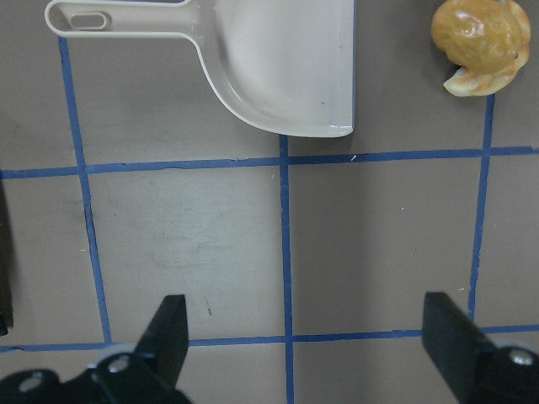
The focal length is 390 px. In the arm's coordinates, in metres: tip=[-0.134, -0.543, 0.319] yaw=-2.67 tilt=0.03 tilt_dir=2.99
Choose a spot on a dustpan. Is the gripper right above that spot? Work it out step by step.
Dustpan: pixel (275, 56)
Going straight down, the gripper lands at: (284, 173)
Error right in the picture: about -0.007 m
Error up in the picture: about 0.132 m
Picture right, in the arm's axes = (cos(yaw), sin(yaw)) = (cos(-2.67), sin(-2.67)) = (-0.891, -0.454)
Picture up, in the arm's axes = (-sin(yaw), cos(yaw)) = (0.454, -0.891)
Move = error right * picture right + error up * picture up = -0.007 * (-0.891, -0.454) + 0.132 * (0.454, -0.891) = (0.066, -0.114) m
Target = tip + move = (-0.134, -0.543) + (0.066, -0.114) = (-0.068, -0.657) m
Length of the move = sqrt(0.066^2 + (-0.114)^2) = 0.132 m
Lined up (within 0.02 m)? 0.132 >= 0.02, so no
